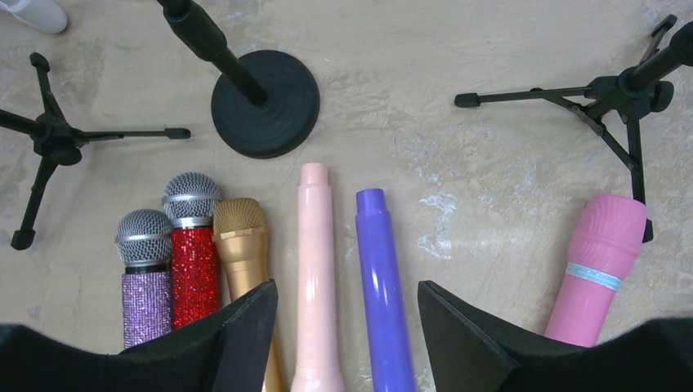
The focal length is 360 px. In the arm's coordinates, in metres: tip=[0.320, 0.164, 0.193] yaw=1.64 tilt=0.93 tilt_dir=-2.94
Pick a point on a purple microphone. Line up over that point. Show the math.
Purple microphone: pixel (382, 278)
Going straight down, the gripper lands at: (380, 276)
Error right in the image ≈ 0.002 m
Error up in the image ≈ -0.001 m
Image right, in the arm's axes = (cos(yaw), sin(yaw)) = (cos(1.64), sin(1.64)) = (-0.069, 0.998)
Image up, in the arm's axes = (-sin(yaw), cos(yaw)) = (-0.998, -0.069)
Move = error right * image right + error up * image up = 0.002 * (-0.069, 0.998) + (-0.001) * (-0.998, -0.069) = (0.001, 0.002) m
Goal = tip + move = (0.320, 0.164) + (0.001, 0.002) = (0.321, 0.166) m
Length of the move = sqrt(0.001^2 + 0.002^2) = 0.002 m
Lined up to begin with (within 0.02 m)? 0.002 < 0.02, so yes
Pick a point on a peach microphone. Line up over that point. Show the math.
Peach microphone: pixel (315, 269)
Going straight down, the gripper lands at: (380, 276)
Error right in the image ≈ -0.055 m
Error up in the image ≈ 0.006 m
Image right, in the arm's axes = (cos(yaw), sin(yaw)) = (cos(1.64), sin(1.64)) = (-0.069, 0.998)
Image up, in the arm's axes = (-sin(yaw), cos(yaw)) = (-0.998, -0.069)
Move = error right * image right + error up * image up = -0.055 * (-0.069, 0.998) + 0.006 * (-0.998, -0.069) = (-0.002, -0.055) m
Goal = tip + move = (0.320, 0.164) + (-0.002, -0.055) = (0.318, 0.109) m
Length of the move = sqrt((-0.002)^2 + (-0.055)^2) = 0.055 m
Lined up to begin with (within 0.02 m)? 0.055 >= 0.02, so no
